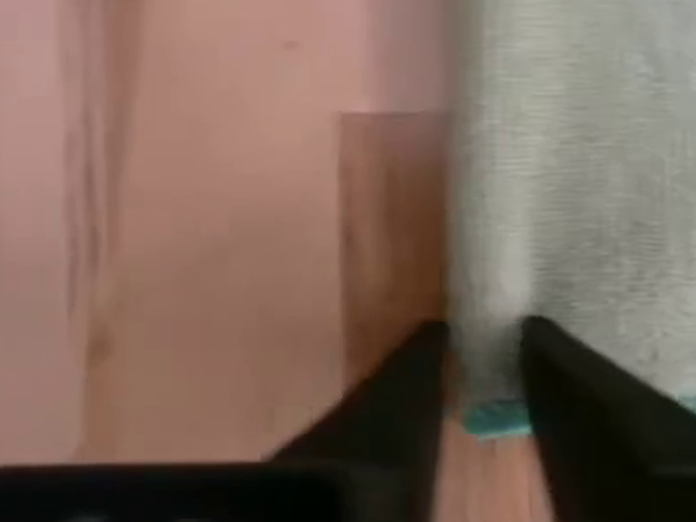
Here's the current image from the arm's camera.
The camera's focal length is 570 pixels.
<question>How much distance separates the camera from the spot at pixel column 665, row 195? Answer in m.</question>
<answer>0.09 meters</answer>
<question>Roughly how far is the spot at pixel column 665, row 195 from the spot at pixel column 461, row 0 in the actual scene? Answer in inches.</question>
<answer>2 inches</answer>
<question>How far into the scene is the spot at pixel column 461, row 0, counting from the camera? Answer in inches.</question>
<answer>4 inches</answer>
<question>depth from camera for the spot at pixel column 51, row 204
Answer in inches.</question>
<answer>4 inches</answer>
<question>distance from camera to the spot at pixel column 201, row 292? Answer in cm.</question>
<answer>11 centimeters</answer>
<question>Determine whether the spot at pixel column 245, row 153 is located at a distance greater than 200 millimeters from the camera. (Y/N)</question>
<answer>N</answer>
